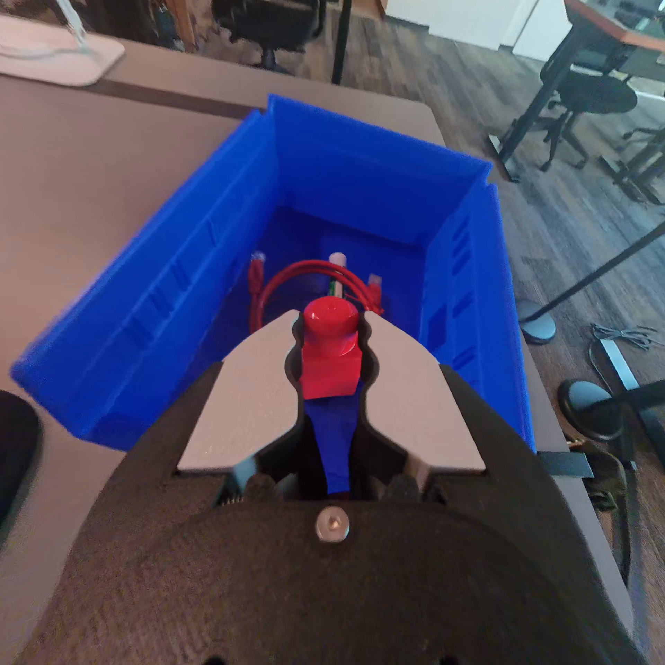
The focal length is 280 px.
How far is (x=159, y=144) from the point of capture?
1.144 ft

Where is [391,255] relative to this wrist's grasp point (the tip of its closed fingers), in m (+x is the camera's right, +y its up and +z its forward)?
(0.067, 0.080, 0.175)

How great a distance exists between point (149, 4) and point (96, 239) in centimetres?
258.8

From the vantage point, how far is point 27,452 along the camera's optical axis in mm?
170

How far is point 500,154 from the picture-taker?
2.023 meters

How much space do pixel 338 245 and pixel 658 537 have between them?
146.9 centimetres

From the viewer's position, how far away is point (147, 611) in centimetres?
4.0

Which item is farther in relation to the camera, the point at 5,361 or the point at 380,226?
the point at 380,226

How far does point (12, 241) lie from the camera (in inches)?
9.71

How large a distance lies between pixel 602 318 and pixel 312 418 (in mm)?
1831

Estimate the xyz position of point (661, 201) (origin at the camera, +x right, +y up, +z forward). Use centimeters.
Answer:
(246.6, 98.1, 209.2)

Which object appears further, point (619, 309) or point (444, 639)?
point (619, 309)

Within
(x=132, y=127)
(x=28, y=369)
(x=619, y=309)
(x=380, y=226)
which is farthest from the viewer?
(x=619, y=309)

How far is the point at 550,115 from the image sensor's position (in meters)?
2.676

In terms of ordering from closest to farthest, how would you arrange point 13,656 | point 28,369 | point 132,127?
1. point 28,369
2. point 13,656
3. point 132,127

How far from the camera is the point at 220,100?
42.8 centimetres

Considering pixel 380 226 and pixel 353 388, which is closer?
pixel 353 388

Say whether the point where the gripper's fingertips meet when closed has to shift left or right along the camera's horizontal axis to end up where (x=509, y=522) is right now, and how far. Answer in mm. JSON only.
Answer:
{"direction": "right", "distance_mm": 34}

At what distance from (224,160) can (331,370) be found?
16.8 cm

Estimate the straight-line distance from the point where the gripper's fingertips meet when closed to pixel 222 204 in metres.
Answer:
0.137

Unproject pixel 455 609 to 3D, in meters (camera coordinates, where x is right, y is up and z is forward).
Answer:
(0.018, -0.041, 0.041)

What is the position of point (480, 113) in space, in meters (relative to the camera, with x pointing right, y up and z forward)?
(1.290, 1.913, 2.437)

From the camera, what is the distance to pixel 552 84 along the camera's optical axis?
1.651 metres

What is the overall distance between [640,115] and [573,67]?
7.194 feet

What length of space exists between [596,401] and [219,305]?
1505mm

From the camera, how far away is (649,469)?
41.29 inches

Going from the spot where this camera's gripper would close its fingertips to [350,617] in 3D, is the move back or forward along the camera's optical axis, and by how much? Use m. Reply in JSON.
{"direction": "back", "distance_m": 0.105}
